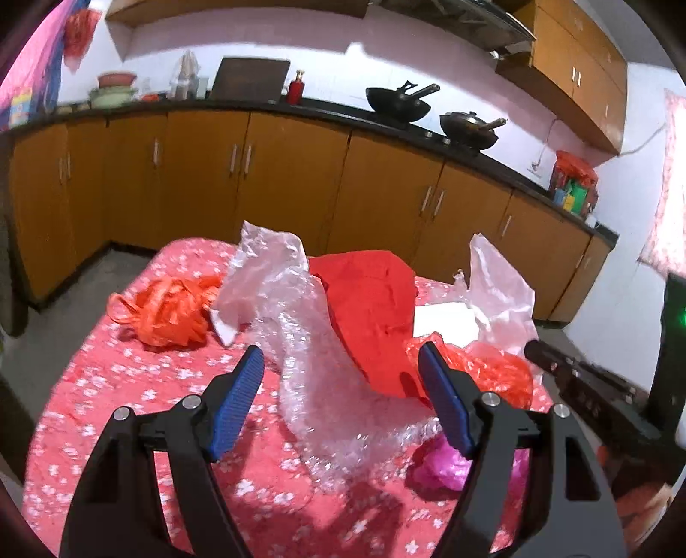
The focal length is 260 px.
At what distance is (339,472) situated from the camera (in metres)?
0.153

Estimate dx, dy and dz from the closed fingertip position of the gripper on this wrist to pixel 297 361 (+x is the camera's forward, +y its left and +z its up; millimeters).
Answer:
(49, 32, -24)

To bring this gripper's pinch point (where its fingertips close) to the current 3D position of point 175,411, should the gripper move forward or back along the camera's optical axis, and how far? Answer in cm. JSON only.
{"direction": "back", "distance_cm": 6.7}

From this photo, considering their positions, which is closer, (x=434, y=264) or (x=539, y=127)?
(x=434, y=264)

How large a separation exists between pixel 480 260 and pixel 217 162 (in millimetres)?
993

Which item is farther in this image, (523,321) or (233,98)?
(233,98)

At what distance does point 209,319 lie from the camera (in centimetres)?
22.2

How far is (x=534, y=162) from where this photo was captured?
4.610 feet

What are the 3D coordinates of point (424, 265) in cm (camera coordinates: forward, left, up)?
(115.9, -37.0, 5.9)

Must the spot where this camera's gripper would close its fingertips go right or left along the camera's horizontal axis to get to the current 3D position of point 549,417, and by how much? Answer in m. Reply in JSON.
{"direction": "right", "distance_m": 0.069}

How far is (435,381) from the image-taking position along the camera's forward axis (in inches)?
3.61

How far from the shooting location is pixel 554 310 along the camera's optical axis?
1370 millimetres

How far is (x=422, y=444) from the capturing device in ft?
0.608

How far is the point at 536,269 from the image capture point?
119.4cm

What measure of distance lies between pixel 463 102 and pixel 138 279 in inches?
69.54

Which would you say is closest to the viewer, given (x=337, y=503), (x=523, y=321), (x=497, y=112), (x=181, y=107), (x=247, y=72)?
(x=337, y=503)

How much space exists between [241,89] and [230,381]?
5.202 feet

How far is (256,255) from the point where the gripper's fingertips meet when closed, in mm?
103

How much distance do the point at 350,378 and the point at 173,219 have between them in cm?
116.7

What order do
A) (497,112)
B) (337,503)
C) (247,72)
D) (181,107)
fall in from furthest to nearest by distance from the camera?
(497,112) → (247,72) → (181,107) → (337,503)

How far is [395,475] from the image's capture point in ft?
0.514

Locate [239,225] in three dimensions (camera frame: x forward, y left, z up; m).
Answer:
(1.021, 0.424, 0.223)

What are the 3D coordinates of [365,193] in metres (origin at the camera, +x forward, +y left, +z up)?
(0.983, -0.090, 0.330)

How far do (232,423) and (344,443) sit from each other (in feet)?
0.348

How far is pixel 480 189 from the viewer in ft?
3.198

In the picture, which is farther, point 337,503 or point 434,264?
point 434,264

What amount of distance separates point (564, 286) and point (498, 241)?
2.448ft
